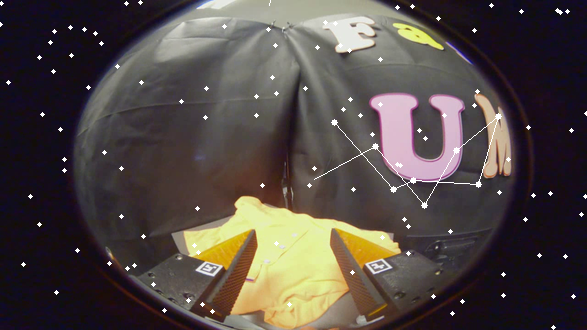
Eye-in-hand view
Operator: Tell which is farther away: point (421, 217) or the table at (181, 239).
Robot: point (421, 217)
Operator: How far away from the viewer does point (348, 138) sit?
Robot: 47.6 cm
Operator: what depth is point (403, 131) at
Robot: 34.7 cm
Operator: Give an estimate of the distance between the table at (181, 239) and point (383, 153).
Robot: 66.6 cm
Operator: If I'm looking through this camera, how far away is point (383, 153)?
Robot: 41.1 cm
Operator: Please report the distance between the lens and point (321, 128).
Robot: 52.1 cm
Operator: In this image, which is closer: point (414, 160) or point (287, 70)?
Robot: point (414, 160)
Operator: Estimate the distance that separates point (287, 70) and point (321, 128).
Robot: 30.3 cm
